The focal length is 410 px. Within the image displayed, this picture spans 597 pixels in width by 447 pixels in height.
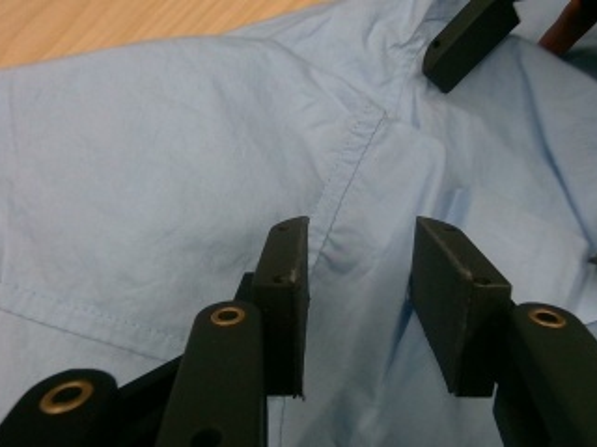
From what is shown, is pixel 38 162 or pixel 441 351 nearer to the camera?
pixel 441 351

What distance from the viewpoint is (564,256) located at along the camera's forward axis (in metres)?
0.10

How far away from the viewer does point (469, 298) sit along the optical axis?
69 millimetres

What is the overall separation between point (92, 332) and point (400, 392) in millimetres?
67

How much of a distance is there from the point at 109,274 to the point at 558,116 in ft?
0.52

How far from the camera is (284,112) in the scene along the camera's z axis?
124mm

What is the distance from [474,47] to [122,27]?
16.9 centimetres

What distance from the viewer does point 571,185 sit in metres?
0.14

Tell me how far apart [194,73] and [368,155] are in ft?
0.21

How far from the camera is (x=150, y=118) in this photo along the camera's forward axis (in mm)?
127

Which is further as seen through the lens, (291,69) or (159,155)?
(291,69)

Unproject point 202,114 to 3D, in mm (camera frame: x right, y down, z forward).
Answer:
(-30, -34, 129)

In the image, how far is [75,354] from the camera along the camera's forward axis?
86 mm

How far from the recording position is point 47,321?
0.289ft

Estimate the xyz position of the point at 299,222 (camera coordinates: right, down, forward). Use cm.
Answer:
(0.0, 0.0, 9.5)

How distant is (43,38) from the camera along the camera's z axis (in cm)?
20.7
